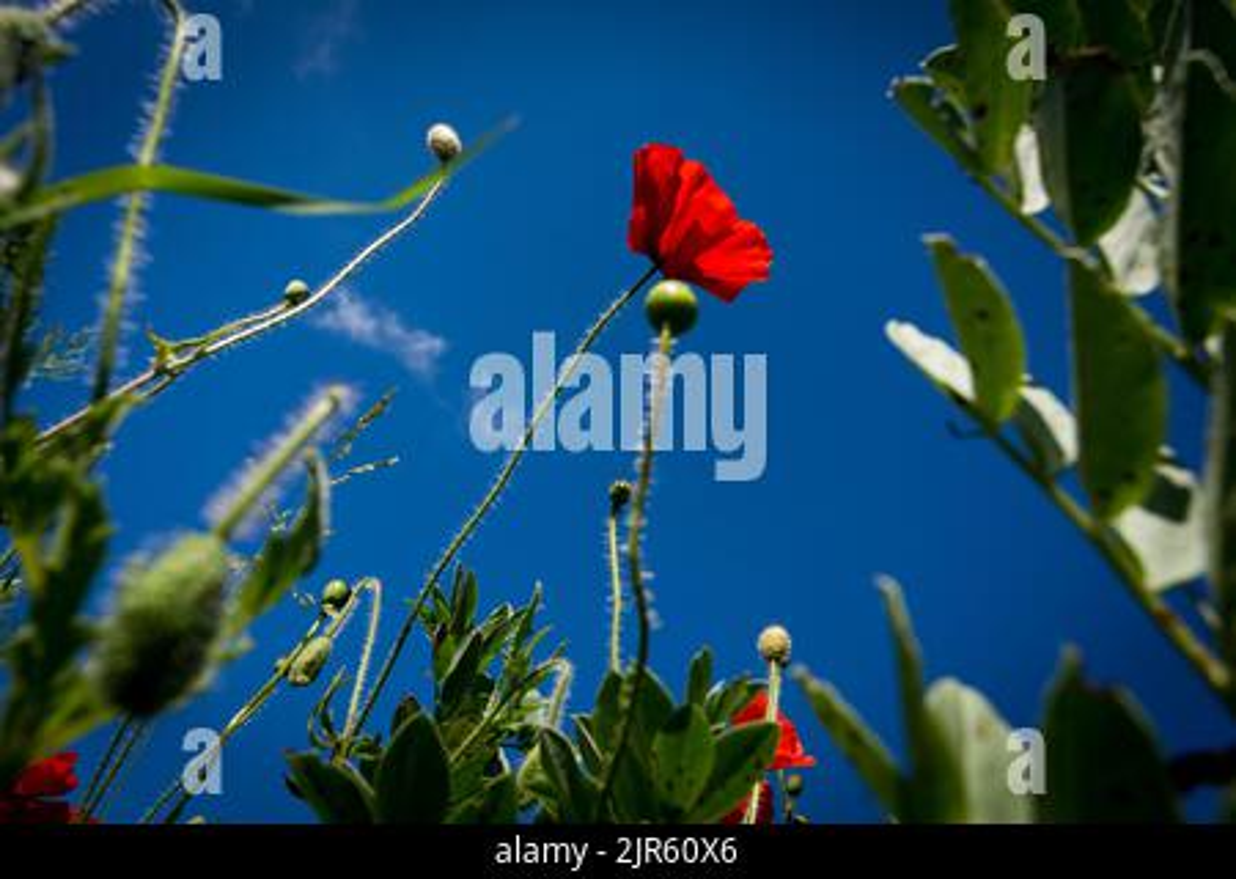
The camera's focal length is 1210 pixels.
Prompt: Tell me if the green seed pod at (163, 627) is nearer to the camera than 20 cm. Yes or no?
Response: yes

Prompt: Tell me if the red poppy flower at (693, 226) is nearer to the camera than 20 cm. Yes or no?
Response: no

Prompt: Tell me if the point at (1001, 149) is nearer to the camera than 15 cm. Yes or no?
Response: no

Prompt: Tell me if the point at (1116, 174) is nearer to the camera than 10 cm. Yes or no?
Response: no

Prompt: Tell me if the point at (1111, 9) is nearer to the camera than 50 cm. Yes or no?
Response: yes

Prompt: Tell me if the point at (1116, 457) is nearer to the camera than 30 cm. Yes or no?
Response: yes

